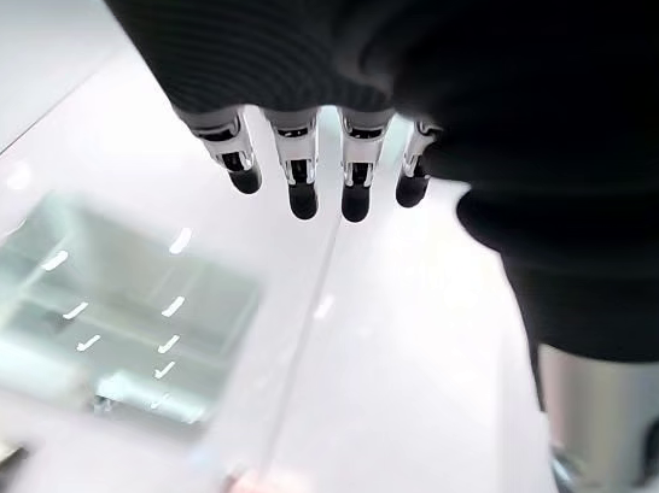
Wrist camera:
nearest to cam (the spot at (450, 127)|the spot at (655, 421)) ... spot at (450, 127)
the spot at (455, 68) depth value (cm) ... 8
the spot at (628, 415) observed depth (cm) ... 15
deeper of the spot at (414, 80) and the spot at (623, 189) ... spot at (623, 189)
